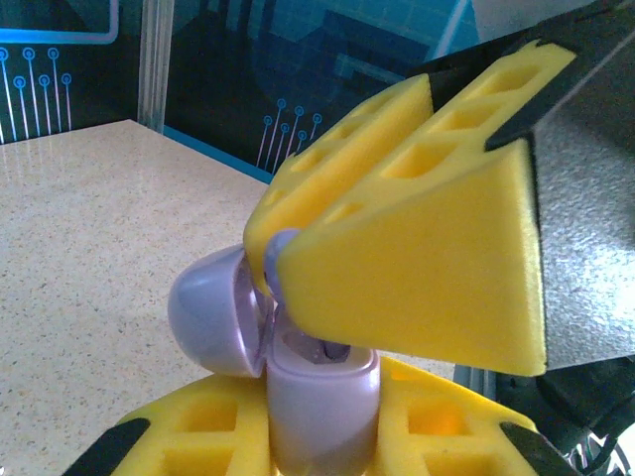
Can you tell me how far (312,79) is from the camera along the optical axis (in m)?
0.659

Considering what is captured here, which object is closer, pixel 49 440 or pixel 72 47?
pixel 49 440

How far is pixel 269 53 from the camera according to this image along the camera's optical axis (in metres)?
0.669

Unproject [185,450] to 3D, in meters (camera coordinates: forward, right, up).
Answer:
(0.061, -0.021, -0.034)

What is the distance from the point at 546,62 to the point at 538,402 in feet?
1.297

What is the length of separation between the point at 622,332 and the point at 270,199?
0.068m

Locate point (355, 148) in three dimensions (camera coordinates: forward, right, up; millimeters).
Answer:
(84, 8, 19)

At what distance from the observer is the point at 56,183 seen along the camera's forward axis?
20.71 inches

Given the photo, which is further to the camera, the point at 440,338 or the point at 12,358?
the point at 12,358

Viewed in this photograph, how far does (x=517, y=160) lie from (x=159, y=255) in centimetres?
47.6

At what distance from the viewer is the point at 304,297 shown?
0.061m

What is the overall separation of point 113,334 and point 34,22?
48.2 centimetres

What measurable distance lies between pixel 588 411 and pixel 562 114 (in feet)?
1.184

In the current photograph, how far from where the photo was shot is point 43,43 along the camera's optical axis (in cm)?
56.3

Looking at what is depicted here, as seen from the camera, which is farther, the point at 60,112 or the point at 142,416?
the point at 60,112

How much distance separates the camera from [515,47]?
7.9 cm

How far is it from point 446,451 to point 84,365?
0.357 metres

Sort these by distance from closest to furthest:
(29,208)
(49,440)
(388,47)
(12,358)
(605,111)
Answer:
(605,111) < (49,440) < (12,358) < (29,208) < (388,47)

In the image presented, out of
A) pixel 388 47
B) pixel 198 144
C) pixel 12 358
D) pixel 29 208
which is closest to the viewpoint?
pixel 12 358

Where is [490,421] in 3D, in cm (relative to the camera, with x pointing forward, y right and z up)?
(6.6, 3.0, -3.2)

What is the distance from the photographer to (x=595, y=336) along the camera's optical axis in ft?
0.197

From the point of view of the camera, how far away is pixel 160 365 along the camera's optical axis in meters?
0.350

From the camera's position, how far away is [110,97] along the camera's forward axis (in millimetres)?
706
